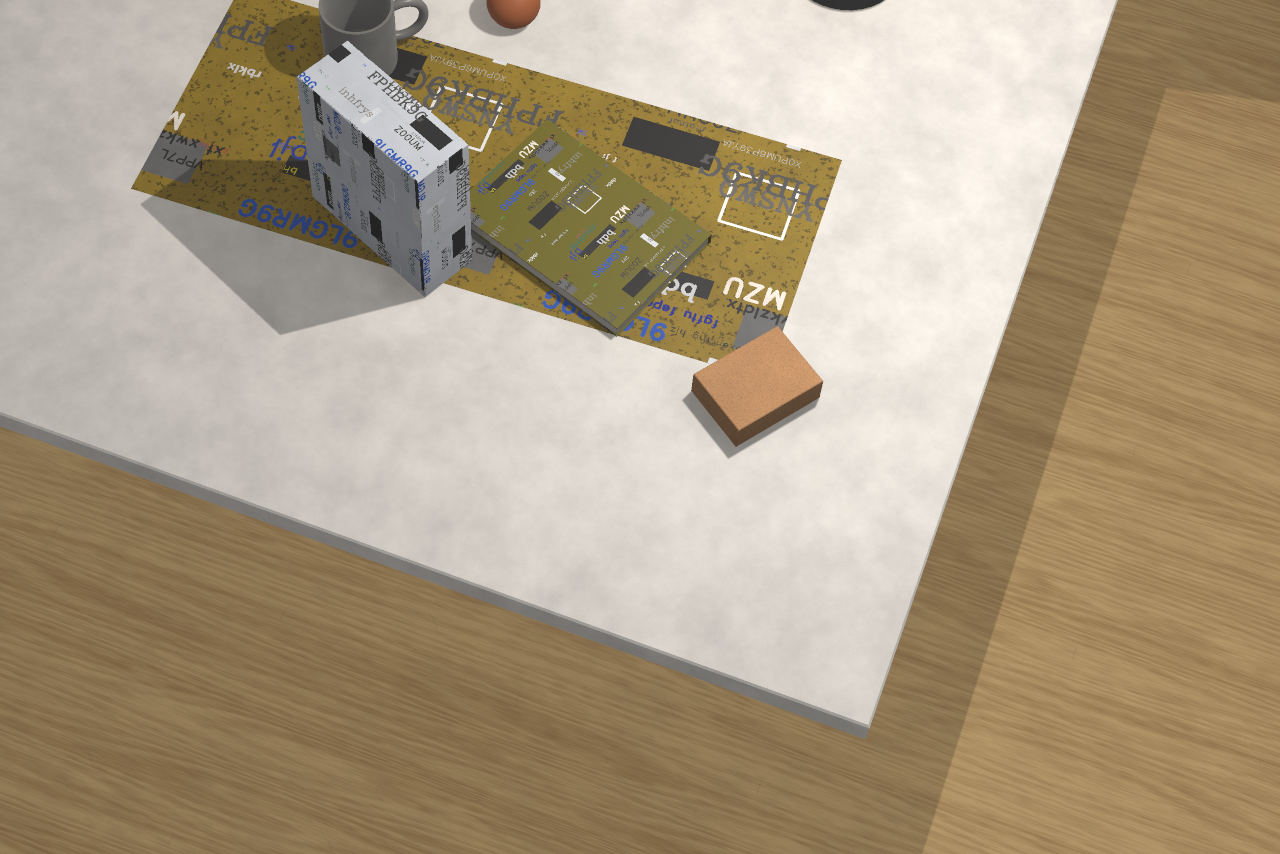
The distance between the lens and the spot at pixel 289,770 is 274 centimeters.
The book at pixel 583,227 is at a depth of 219 centimeters.
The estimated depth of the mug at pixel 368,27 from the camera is 231 centimeters.
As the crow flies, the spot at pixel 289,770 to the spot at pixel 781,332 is 98 centimeters.
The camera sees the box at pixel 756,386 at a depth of 209 centimeters.
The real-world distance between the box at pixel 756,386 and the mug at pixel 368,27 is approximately 59 centimeters.
